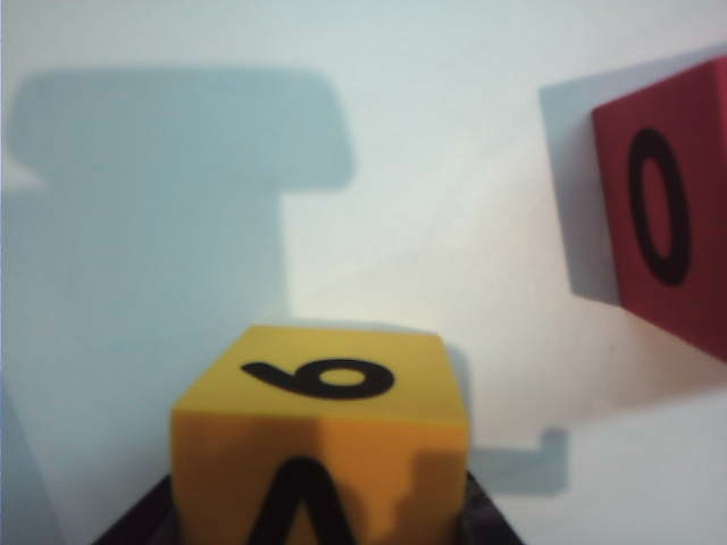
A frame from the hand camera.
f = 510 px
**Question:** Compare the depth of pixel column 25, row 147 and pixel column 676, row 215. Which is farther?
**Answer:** Pixel column 25, row 147.

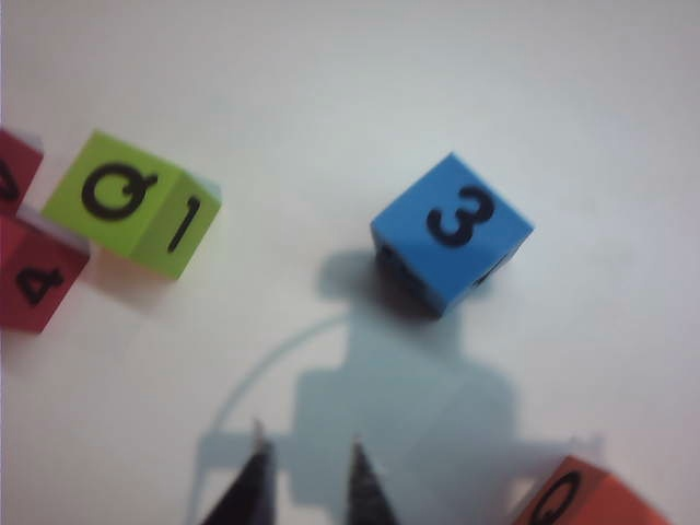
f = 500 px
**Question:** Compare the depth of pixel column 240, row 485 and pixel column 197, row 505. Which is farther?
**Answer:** Pixel column 197, row 505.

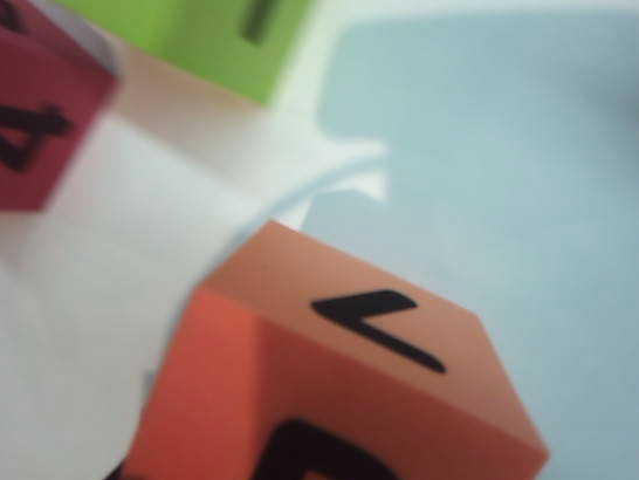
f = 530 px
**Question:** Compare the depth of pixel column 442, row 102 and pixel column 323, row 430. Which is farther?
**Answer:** Pixel column 442, row 102.

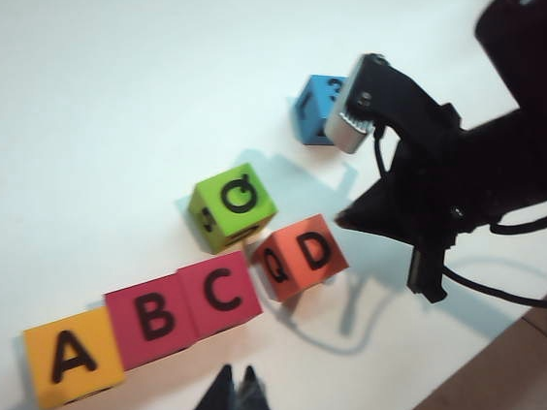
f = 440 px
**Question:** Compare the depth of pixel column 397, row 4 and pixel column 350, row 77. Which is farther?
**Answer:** Pixel column 397, row 4.

